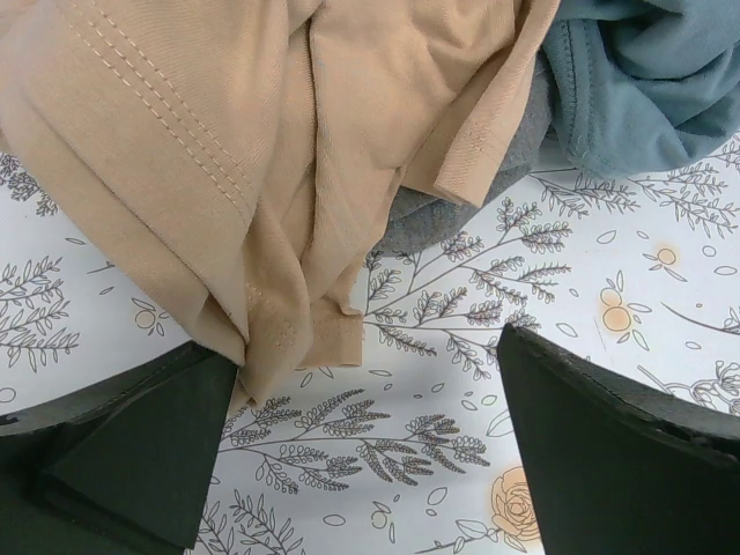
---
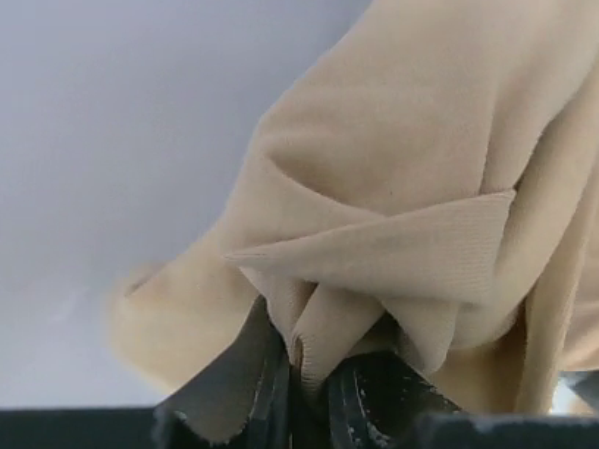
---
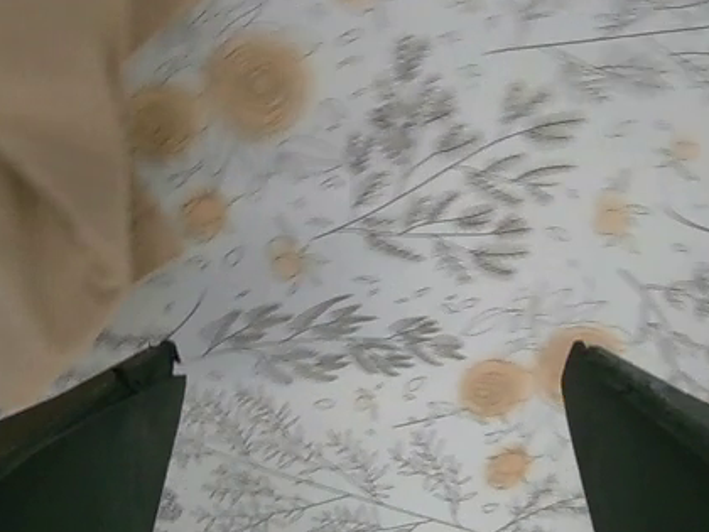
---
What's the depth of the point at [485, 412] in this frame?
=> Roughly 11.3 in.
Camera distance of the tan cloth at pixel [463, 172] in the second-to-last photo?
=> That's 4.1 in.
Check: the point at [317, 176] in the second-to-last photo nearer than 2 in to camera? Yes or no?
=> no
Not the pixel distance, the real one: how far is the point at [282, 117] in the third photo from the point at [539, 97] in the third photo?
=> Best guess: 4.1 in.
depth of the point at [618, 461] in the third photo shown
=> Close to 4.5 in.
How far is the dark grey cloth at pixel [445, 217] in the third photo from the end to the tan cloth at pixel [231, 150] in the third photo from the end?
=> Roughly 4.2 in in a straight line.
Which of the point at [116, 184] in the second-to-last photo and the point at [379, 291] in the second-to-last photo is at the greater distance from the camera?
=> My answer is the point at [116, 184] in the second-to-last photo.
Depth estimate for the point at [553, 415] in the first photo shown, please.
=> Estimated at 4.2 in.
